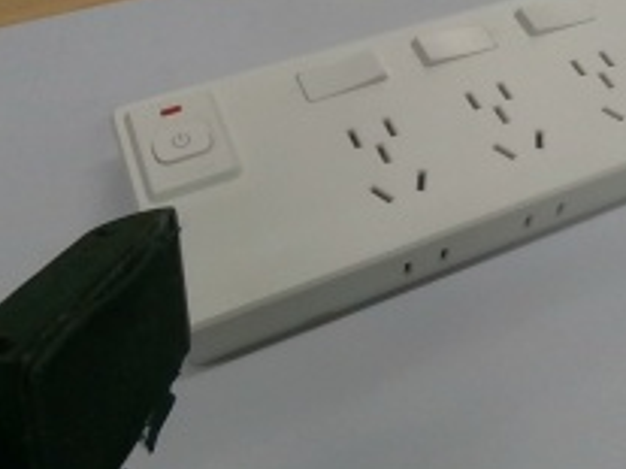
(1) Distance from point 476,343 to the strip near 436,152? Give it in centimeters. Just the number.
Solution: 6.2
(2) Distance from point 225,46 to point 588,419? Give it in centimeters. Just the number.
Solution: 19.5
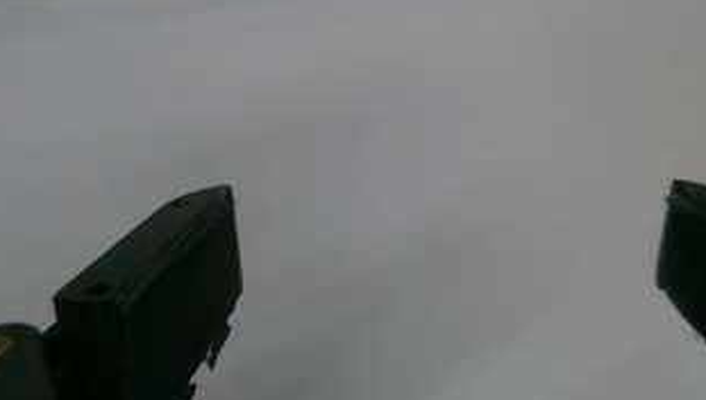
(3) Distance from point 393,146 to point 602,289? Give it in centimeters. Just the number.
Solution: 9.2
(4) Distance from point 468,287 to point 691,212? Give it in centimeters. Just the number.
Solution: 9.0
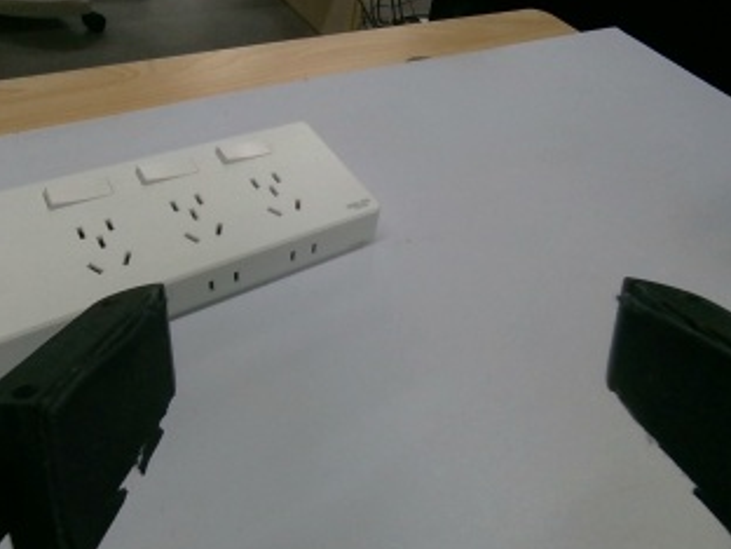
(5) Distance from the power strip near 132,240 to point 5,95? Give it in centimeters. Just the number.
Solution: 22.3
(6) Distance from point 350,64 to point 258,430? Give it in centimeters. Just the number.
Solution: 36.8
